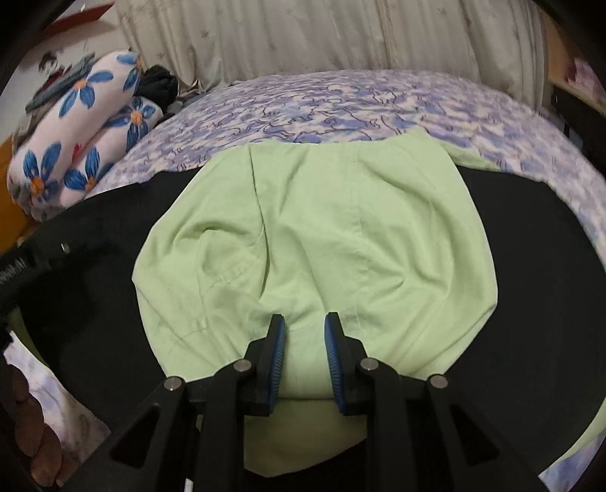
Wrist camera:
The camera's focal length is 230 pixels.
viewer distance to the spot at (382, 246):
5.3 inches
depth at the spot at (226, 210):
6.4 inches
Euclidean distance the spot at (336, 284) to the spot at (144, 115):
37.8 inches
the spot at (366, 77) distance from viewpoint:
23.1 inches
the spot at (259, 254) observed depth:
5.7 inches
